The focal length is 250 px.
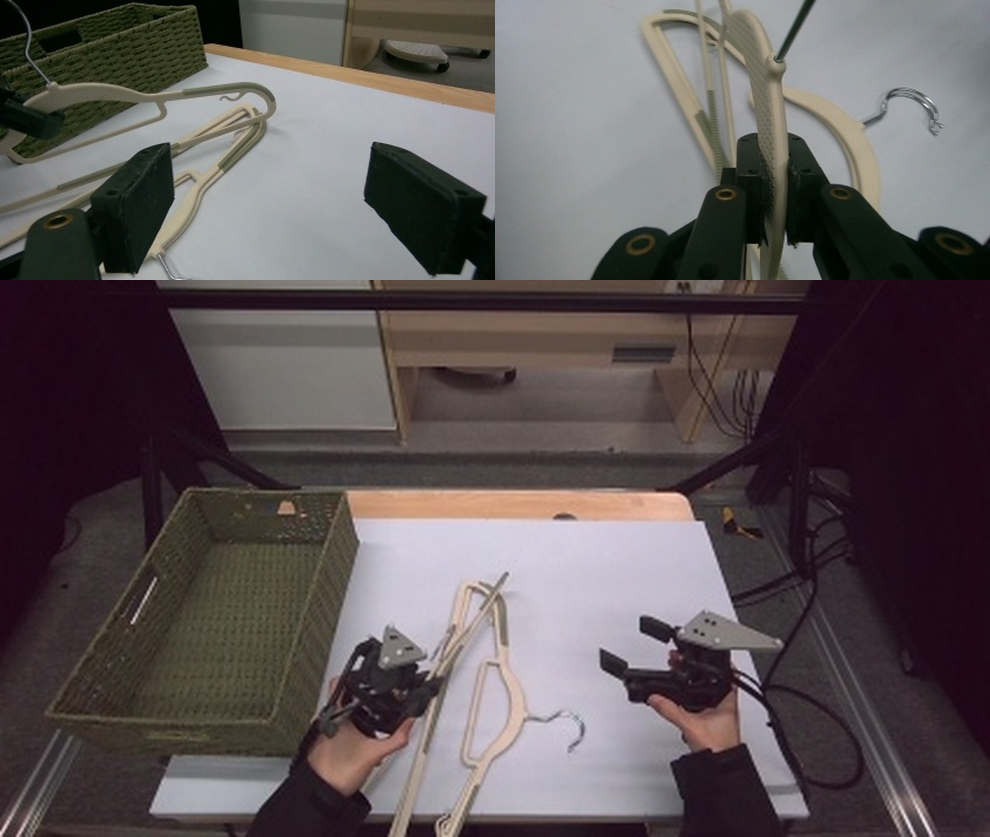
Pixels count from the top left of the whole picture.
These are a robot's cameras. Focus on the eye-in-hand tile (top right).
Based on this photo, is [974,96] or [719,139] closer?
[719,139]

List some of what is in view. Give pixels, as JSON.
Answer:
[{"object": "cream hanger", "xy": [769, 134]}]

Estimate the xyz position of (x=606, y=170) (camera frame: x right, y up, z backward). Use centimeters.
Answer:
(-11.1, -2.5, -20.6)

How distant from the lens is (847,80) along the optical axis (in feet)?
0.83

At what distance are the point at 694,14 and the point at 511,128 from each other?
8.12 inches

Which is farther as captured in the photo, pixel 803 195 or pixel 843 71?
pixel 843 71

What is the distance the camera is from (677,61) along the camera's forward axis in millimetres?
258

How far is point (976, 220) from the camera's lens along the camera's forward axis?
19.6cm

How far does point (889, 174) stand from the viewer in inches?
8.30

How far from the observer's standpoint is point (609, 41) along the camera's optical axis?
0.879 feet

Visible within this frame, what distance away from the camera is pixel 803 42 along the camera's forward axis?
0.27 m

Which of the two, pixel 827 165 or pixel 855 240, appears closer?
pixel 855 240

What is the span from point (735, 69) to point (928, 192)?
20.1 centimetres

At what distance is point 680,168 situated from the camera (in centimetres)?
20.8

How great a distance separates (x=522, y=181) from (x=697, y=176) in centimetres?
13.9

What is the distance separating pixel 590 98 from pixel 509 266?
0.464 ft

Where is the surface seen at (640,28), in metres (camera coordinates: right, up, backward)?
(-0.113, 0.123, -0.277)

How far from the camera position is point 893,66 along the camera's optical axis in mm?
261
